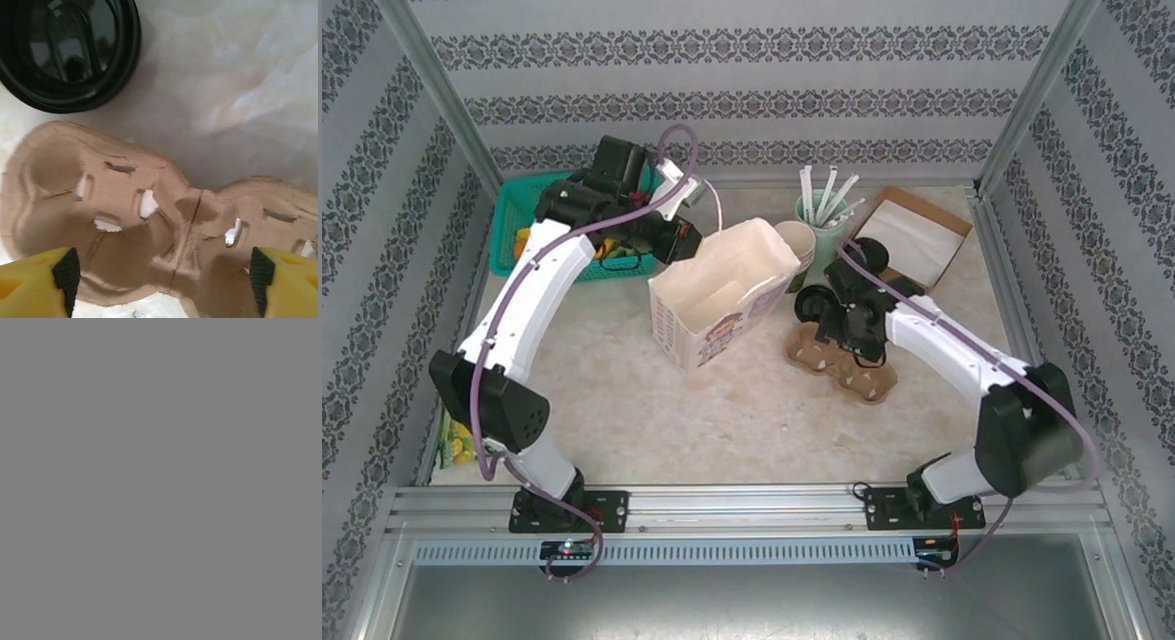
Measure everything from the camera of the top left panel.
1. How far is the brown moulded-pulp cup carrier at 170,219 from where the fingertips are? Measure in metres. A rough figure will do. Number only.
0.07
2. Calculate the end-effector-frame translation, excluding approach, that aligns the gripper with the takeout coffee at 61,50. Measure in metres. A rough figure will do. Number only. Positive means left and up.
(0.06, 0.07)
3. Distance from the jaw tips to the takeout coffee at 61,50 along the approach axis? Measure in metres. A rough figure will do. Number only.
0.10
